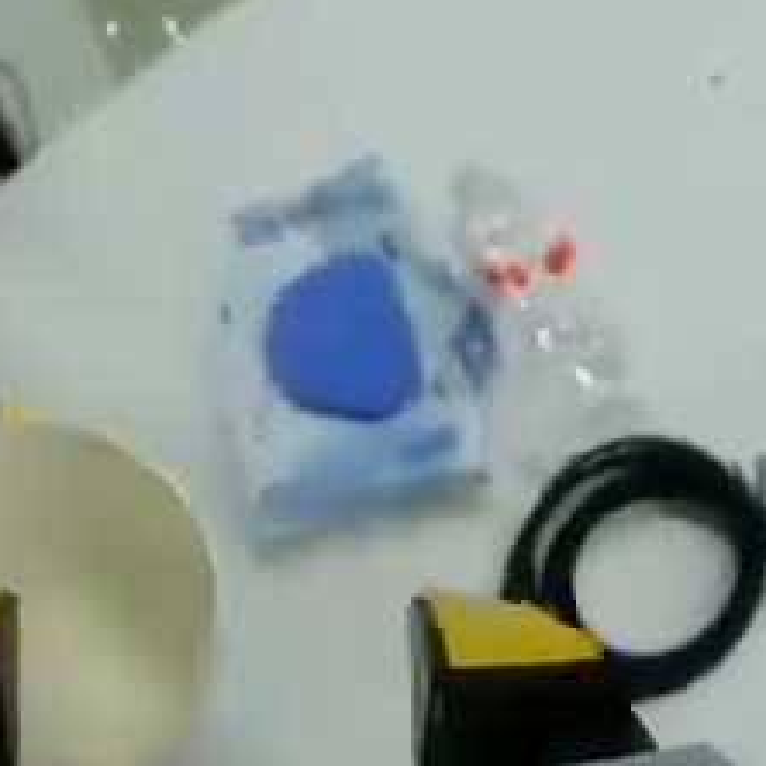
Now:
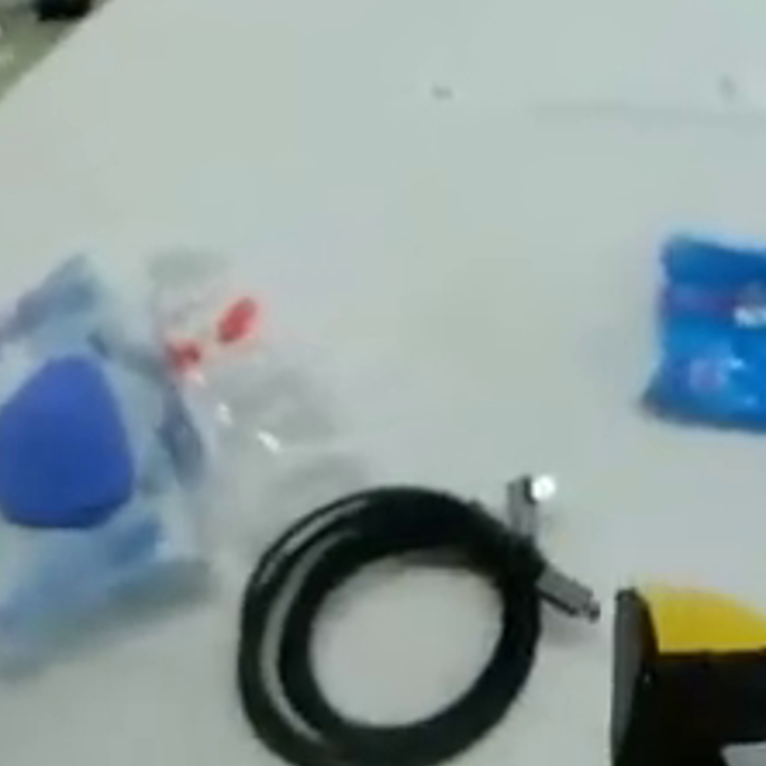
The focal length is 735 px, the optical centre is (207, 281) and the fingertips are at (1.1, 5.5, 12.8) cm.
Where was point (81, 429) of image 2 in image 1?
[368, 325]
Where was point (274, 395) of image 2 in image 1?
[590, 331]
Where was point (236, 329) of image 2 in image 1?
[559, 262]
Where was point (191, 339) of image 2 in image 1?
[516, 263]
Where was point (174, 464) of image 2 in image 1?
[467, 376]
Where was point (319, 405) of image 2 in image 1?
[618, 348]
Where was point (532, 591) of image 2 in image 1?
[764, 556]
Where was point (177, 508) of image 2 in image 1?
[471, 419]
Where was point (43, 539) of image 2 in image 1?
[323, 425]
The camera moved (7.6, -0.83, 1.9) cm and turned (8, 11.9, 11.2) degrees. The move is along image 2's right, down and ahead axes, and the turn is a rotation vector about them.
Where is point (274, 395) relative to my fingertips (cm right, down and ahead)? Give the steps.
Match in image 1: (590, 331)
Lens distortion: too large to triangulate
Depth by eye ≈ 27.2 cm
Right of the camera = (x − centre x) × depth / focal length = (274 − 207) × 27.2 / 735 = 2.5 cm
Down from the camera = (y − centre y) × depth / focal length = (395 − 281) × 27.2 / 735 = 4.2 cm
Offset = (right, down, depth) − fingertips = (2.5, 4.2, 27.2) − (1.1, 5.5, 12.8) = (1.4, -1.3, 14.4) cm
Between the fingers? no
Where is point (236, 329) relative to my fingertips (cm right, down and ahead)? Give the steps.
Match in image 1: (559, 262)
Lens distortion: too large to triangulate
Depth by eye ≈ 29.6 cm
Right of the camera = (x − centre x) × depth / focal length = (236 − 207) × 29.6 / 735 = 1.2 cm
Down from the camera = (y − centre y) × depth / focal length = (329 − 281) × 29.6 / 735 = 1.9 cm
Offset = (right, down, depth) − fingertips = (1.2, 1.9, 29.6) − (1.1, 5.5, 12.8) = (0.1, -3.6, 16.8) cm
Between the fingers? no
